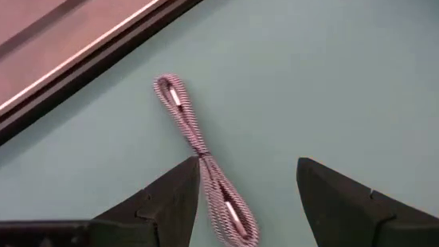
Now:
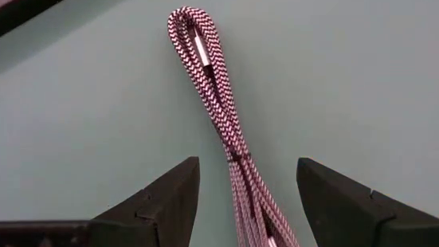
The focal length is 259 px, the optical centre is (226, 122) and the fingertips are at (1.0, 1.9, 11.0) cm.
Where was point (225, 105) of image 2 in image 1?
[191, 125]
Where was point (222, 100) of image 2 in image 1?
[189, 123]
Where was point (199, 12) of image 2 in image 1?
[173, 75]
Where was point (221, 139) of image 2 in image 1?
[190, 146]
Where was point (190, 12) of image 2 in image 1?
[167, 76]
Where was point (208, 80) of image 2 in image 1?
[180, 113]
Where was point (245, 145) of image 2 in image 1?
[205, 147]
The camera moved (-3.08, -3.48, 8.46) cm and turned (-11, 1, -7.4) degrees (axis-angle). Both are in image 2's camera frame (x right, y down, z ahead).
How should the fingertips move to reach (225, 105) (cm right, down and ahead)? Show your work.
Same point in image 1: (191, 125)
Lens distortion: small
Without the rotation = (191, 125) rotated by (11, -1, 7.4) degrees = (189, 70)
Disparity in x = 189 - 225 = -36 px
Pixels from centre = 189 - 226 = -37 px
Depth = (focal length × move right - pixels from centre × move ahead) / disparity = (259 × (-3.08) - (-37) × 8.46) / (-36) = (-797.72 - (-313.02)) / (-36) = -484.7 / (-36) = 13.5 cm
Right of the camera = (x - centre x) × depth / focal length = (225 - 226) × 13.5 / 259 = -0.1 cm
Down from the camera = (y - centre y) × depth / focal length = (105 - 122) × 13.5 / 259 = -0.9 cm
Offset = (right, down, depth) - fingertips = (-0.1, -0.9, 13.5) - (1.0, 1.9, 11.0) = (-1.1, -2.8, 2.5) cm
Is that point where the fingertips would close? no
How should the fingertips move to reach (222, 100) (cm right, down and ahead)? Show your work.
Same point in image 1: (189, 123)
Lens distortion: small
Without the rotation = (189, 123) rotated by (11, -1, 7.4) degrees = (187, 68)
Disparity in x = 187 - 222 = -35 px
Pixels from centre = 187 - 226 = -39 px
Depth = (focal length × move right - pixels from centre × move ahead) / disparity = (259 × (-3.08) - (-39) × 8.46) / (-35) = (-797.72 - (-329.94)) / (-35) = -467.78 / (-35) = 13.4 cm
Right of the camera = (x - centre x) × depth / focal length = (222 - 226) × 13.4 / 259 = -0.2 cm
Down from the camera = (y - centre y) × depth / focal length = (100 - 122) × 13.4 / 259 = -1.1 cm
Offset = (right, down, depth) - fingertips = (-0.2, -1.1, 13.4) - (1.0, 1.9, 11.0) = (-1.2, -3.0, 2.4) cm
Is that point where the fingertips would close? no
